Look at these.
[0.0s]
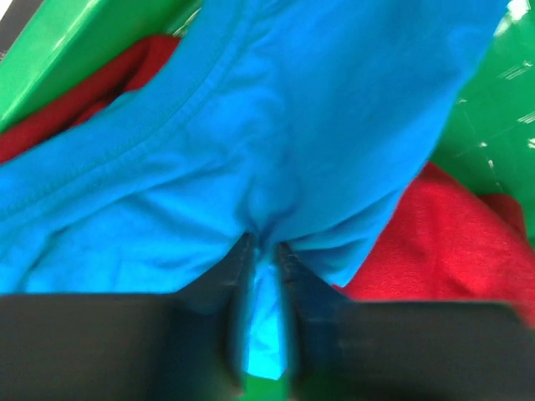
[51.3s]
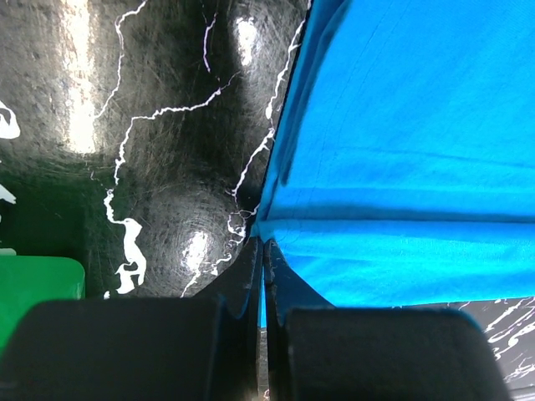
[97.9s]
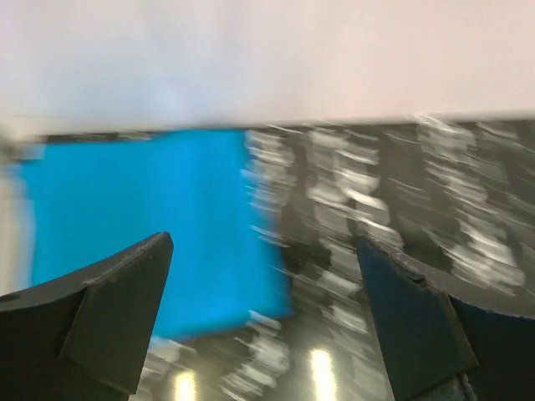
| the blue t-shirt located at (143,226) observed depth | 34.8 cm |
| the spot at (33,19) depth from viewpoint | 24.1 cm |
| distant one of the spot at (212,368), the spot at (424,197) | the spot at (424,197) |
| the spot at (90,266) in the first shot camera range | 15.6 cm |
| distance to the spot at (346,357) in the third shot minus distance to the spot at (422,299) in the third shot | 24.6 cm |
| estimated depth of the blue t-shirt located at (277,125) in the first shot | 14.8 cm |
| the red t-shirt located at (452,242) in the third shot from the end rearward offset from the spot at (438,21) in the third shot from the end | 3.4 cm |
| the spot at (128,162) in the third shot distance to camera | 37.0 cm |
